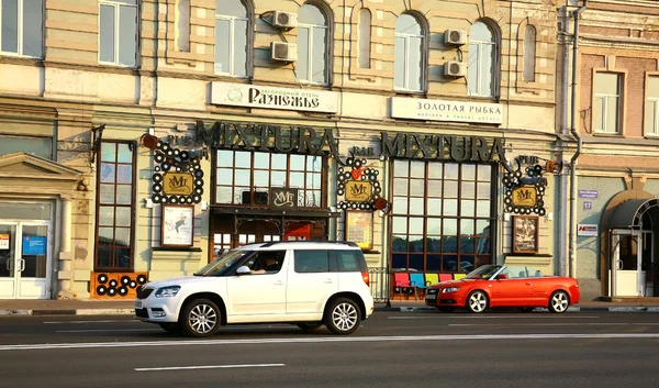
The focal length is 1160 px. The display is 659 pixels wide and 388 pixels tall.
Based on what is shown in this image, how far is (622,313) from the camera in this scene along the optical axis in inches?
1266

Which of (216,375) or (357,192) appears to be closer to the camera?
(216,375)

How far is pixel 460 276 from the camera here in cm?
3606

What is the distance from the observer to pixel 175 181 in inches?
1278

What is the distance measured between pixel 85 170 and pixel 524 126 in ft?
46.6

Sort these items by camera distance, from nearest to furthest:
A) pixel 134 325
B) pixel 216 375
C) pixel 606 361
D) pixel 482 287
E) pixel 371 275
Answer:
1. pixel 216 375
2. pixel 606 361
3. pixel 134 325
4. pixel 482 287
5. pixel 371 275

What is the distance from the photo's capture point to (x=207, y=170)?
108 ft

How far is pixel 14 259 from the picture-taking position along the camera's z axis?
100 feet

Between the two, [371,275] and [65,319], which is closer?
[65,319]

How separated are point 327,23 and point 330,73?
4.95 ft

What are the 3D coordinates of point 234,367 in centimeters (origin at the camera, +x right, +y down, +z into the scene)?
(-122, 222, 1487)

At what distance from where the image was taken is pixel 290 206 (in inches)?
1331

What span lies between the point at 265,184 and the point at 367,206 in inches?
131

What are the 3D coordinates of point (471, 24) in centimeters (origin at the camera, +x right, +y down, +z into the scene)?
(449, -534, 3666)

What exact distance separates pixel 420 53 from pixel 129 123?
31.6ft

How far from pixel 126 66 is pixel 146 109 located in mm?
1299

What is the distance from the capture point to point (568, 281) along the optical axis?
31.3 metres

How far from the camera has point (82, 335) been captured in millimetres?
19547

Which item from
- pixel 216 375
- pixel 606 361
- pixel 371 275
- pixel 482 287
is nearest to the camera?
pixel 216 375

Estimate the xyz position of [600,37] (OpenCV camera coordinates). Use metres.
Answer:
(8.86, -5.10, 37.97)

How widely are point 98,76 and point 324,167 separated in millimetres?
7294

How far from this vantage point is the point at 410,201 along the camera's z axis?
3578 cm

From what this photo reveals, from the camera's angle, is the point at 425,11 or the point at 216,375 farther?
the point at 425,11
